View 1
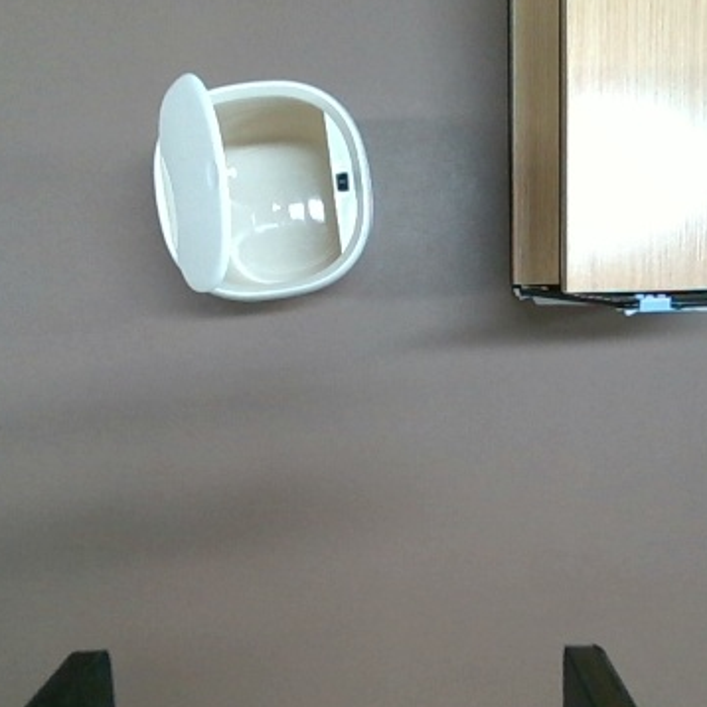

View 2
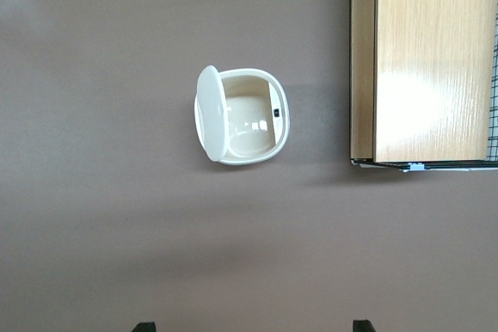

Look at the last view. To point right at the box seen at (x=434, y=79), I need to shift 21.3 cm to the right and 18.1 cm up.
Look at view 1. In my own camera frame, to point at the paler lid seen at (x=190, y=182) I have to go up.
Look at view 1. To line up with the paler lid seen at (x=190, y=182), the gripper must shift left.
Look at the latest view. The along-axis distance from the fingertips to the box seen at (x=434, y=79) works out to 30.5 cm.
